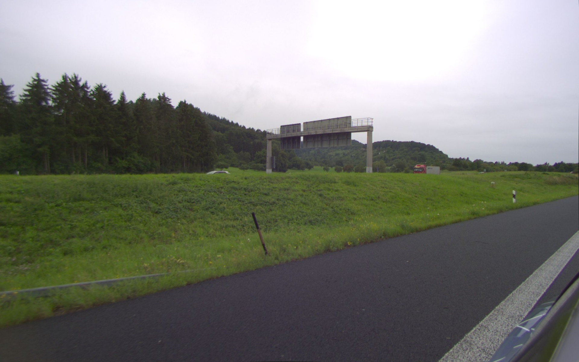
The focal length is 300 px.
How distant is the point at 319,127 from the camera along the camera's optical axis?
4597 cm

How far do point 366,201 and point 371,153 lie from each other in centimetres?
2544

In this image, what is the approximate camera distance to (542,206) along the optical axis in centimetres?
1733

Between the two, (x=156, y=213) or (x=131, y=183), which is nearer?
(x=156, y=213)

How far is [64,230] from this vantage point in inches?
269

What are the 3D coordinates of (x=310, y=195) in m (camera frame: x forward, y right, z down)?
(13.98, 1.15, 0.80)

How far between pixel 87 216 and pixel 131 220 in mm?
1039

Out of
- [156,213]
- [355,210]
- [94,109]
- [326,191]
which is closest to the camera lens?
[156,213]

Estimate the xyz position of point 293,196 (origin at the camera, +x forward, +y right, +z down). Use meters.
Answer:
(12.68, 0.32, 0.77)

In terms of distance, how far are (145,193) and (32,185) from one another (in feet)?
9.34

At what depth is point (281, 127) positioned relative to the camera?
51945 millimetres

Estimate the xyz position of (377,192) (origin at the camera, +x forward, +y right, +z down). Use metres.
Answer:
(17.55, 5.38, 0.81)

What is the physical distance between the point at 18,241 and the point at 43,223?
0.74 m

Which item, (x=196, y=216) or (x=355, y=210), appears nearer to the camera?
(x=196, y=216)

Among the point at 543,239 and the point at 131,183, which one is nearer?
the point at 543,239

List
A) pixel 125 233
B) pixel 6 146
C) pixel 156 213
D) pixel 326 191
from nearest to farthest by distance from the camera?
pixel 125 233 → pixel 156 213 → pixel 326 191 → pixel 6 146

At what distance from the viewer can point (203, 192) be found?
1116 cm

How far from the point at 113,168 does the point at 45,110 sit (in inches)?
622

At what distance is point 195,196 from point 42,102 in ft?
162

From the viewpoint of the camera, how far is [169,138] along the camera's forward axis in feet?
248

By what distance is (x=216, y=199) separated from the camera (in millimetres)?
10576

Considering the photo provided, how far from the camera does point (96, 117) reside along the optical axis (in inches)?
2172

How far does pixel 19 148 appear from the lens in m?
42.0
